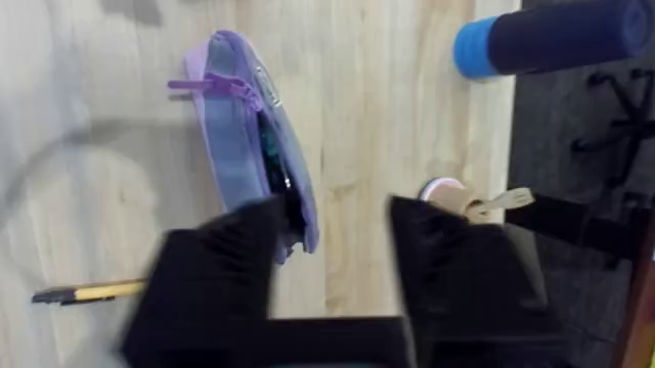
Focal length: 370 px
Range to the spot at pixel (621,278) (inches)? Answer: About 101.1 inches
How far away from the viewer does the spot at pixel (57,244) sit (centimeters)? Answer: About 34.5 centimeters
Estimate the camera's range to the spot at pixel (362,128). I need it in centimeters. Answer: About 46.2 centimeters
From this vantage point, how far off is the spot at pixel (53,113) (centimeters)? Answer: About 32.7 centimeters
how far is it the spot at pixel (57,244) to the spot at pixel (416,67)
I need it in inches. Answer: About 17.2 inches
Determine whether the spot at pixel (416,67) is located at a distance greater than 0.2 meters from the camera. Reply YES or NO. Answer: YES
